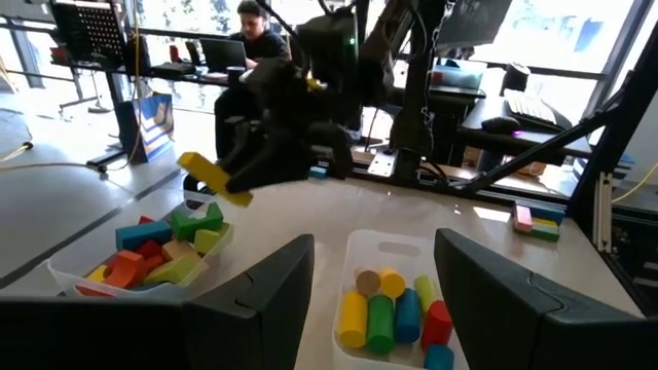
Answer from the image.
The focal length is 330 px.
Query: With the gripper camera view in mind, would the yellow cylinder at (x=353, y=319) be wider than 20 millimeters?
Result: Yep.
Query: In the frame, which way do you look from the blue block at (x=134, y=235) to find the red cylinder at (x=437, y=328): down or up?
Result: down
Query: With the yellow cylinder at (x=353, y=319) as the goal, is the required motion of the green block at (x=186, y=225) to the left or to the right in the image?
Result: right
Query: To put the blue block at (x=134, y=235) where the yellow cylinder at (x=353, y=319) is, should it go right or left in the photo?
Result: right
